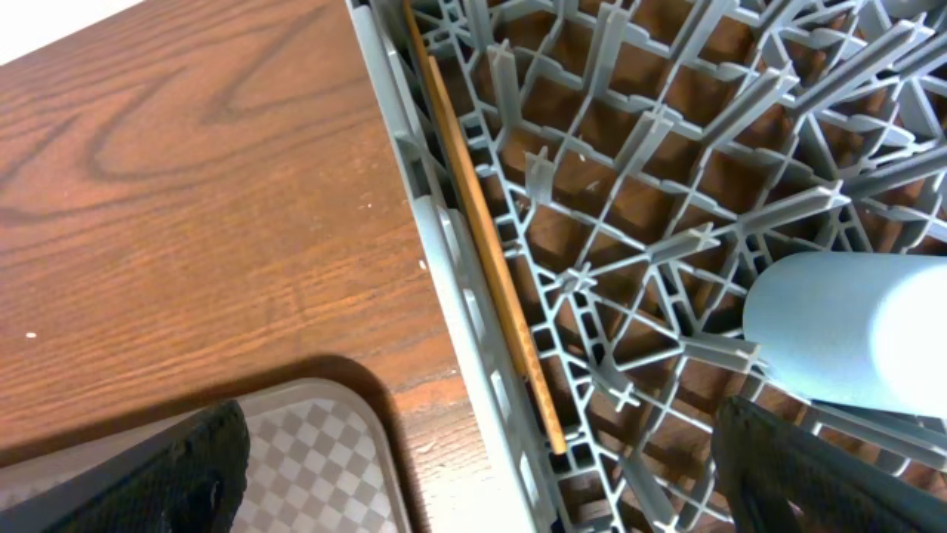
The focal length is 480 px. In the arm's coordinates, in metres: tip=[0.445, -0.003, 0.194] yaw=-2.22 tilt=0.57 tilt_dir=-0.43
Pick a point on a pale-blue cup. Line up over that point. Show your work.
Pale-blue cup: at (850, 326)
Going straight down, the gripper lands at: (512, 370)
Offset right in the image: about 0.132 m
Offset up in the image: about 0.023 m
Image right, in the arm's axes = (cos(yaw), sin(yaw)) = (cos(-2.22), sin(-2.22)) = (-0.605, -0.797)
Image up, in the arm's axes = (-sin(yaw), cos(yaw)) = (0.797, -0.605)
Move = offset right * image right + offset up * image up = 0.132 * (-0.605, -0.797) + 0.023 * (0.797, -0.605) = (-0.062, -0.119) m
Target = tip + move = (0.445, -0.003) + (-0.062, -0.119) = (0.383, -0.122) m
Length of the move = sqrt((-0.062)^2 + (-0.119)^2) = 0.134 m
Lined up to begin with (within 0.02 m)? 0.134 >= 0.02, so no
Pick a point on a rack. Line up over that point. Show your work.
Rack: at (637, 193)
Going straight down, the gripper lands at: (512, 370)
Offset right in the image: about 0.074 m
Offset up in the image: about 0.101 m
Image right, in the arm's axes = (cos(yaw), sin(yaw)) = (cos(-2.22), sin(-2.22)) = (-0.605, -0.797)
Image up, in the arm's axes = (-sin(yaw), cos(yaw)) = (0.797, -0.605)
Move = offset right * image right + offset up * image up = 0.074 * (-0.605, -0.797) + 0.101 * (0.797, -0.605) = (0.036, -0.120) m
Target = tip + move = (0.445, -0.003) + (0.036, -0.120) = (0.481, -0.123) m
Length of the move = sqrt(0.036^2 + (-0.120)^2) = 0.125 m
Lined up to begin with (within 0.02 m)? 0.125 >= 0.02, so no
